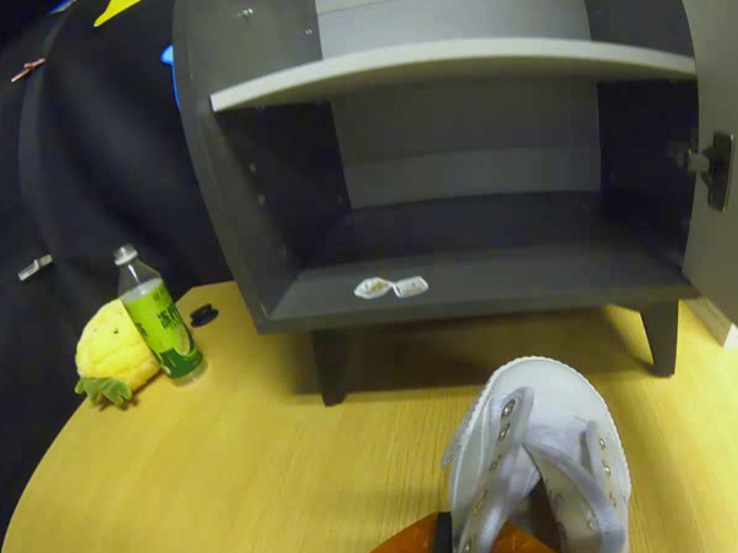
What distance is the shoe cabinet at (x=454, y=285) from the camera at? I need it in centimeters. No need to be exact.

30 cm

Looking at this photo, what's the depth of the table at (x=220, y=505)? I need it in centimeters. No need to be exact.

28 cm

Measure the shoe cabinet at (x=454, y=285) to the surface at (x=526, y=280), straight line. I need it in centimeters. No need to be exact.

6 cm

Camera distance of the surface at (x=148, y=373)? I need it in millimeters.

454 mm

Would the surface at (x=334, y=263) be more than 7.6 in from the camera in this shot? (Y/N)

Y

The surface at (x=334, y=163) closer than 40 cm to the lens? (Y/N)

N

